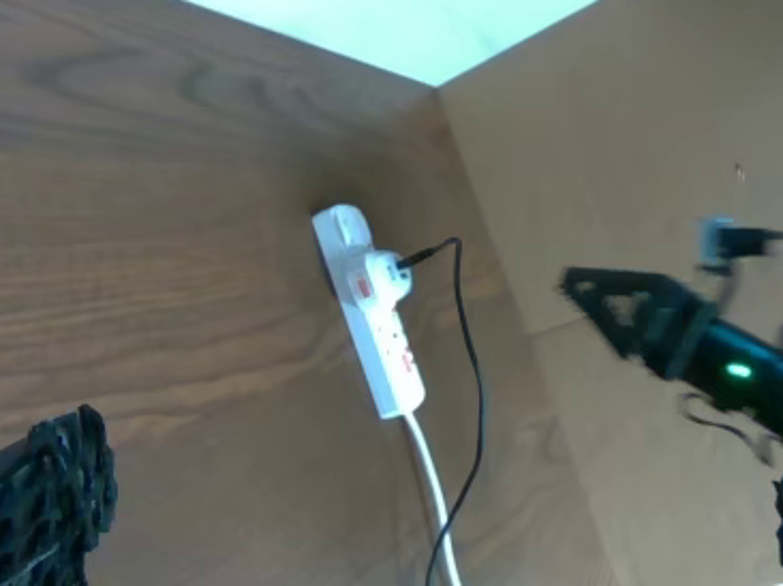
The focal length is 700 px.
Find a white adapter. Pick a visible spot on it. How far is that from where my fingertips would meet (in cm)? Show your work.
Where the fingertips would meet: pixel (441, 464), depth ≈ 9.5 cm
White adapter: pixel (373, 283), depth ≈ 63.1 cm
Forward = object depth - fingertip depth = 63.1 - 9.5 = 53.6 cm
Right of the fingertips ≈ -6.7 cm
Down from the fingertips ≈ 2.5 cm
Straight-line distance = sqrt(forward^2 + right^2 + down^2) = sqrt(53.6^2 + (-6.7)^2 + 2.5^2) = 54.1 cm
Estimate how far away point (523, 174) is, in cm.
102.3
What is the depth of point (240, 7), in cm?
66.9
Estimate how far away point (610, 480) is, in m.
0.959
